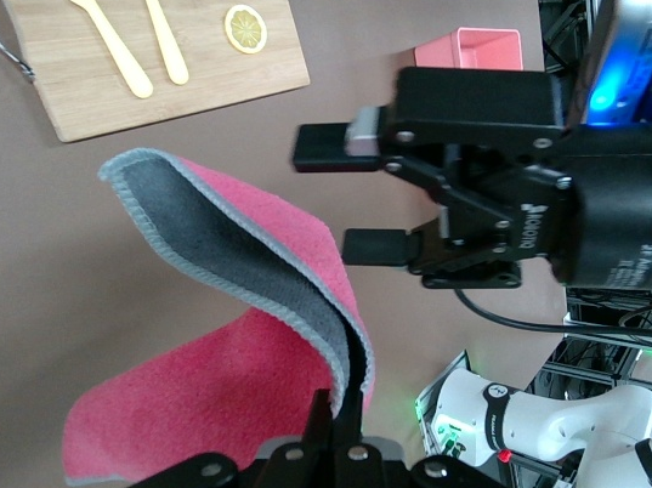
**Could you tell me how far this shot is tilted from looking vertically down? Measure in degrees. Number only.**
43

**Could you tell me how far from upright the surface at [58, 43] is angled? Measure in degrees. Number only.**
86

